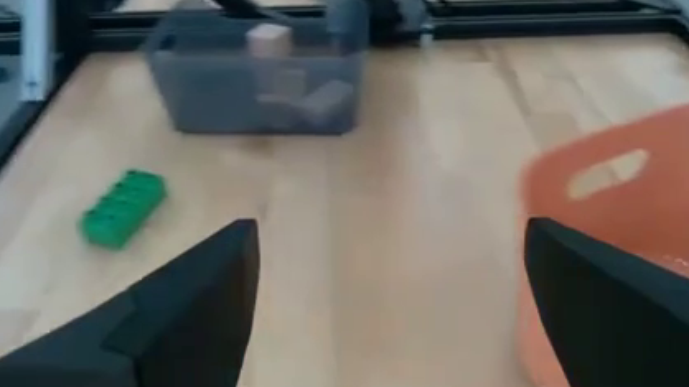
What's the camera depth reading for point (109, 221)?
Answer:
about 38.1 cm
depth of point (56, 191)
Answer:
about 43.4 cm
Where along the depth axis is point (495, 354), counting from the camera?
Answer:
about 31.8 cm
